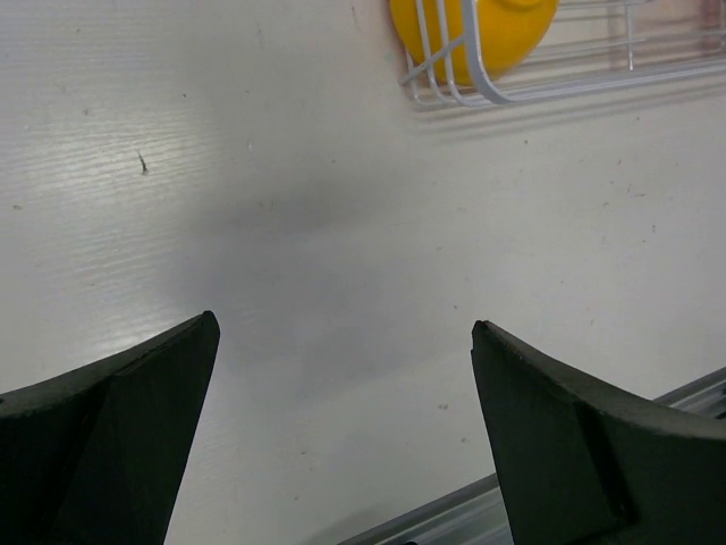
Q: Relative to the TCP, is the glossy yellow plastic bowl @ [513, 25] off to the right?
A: yes
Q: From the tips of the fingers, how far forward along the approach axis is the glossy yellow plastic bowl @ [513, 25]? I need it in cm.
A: 19 centimetres.
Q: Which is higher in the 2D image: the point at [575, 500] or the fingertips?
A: In the 2D image, the fingertips appear higher than the point at [575, 500].
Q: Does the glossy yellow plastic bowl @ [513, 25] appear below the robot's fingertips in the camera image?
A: No.
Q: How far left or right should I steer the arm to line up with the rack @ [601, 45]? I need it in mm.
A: Around 199 millimetres right.
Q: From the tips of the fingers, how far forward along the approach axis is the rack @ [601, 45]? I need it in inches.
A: About 12 inches along the axis.
